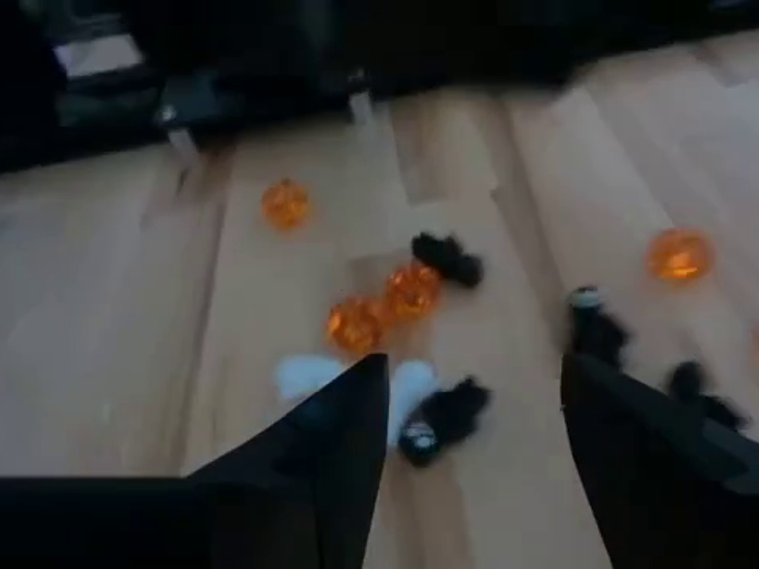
the small translucent orange pumpkin seen at (x=285, y=198) horizontal side vs hand:
left
forward gap from fingertips along the approach axis to the small translucent orange pumpkin seen at (x=285, y=198):
149 millimetres
